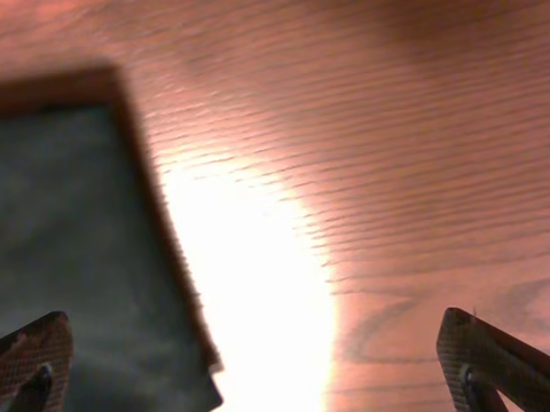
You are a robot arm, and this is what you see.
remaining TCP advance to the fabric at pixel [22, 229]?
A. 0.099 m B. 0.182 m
A
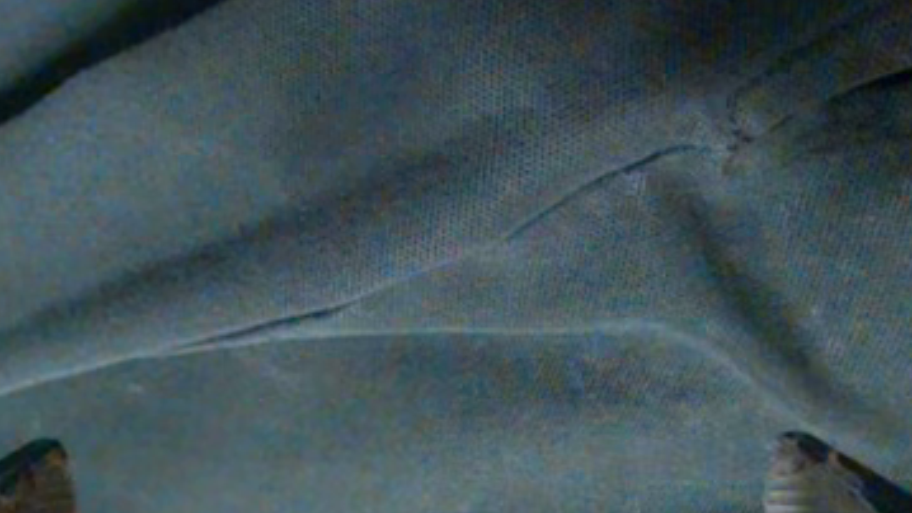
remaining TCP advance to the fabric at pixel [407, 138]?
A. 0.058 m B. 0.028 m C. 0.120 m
A
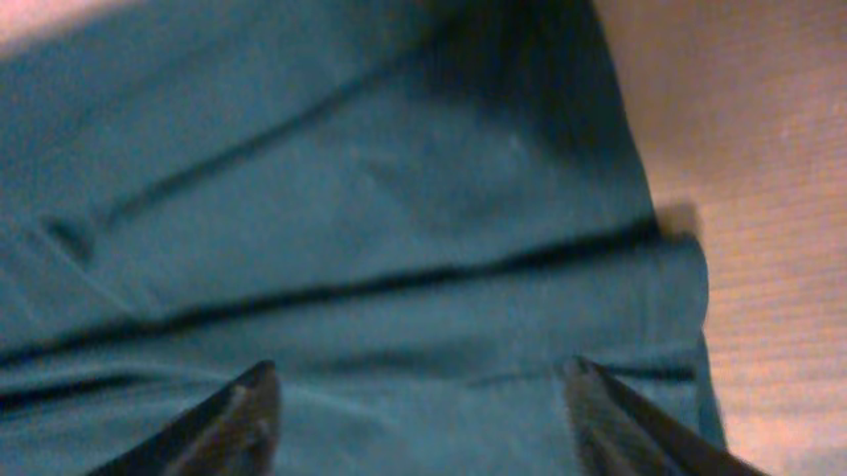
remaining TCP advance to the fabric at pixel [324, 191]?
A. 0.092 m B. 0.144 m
A
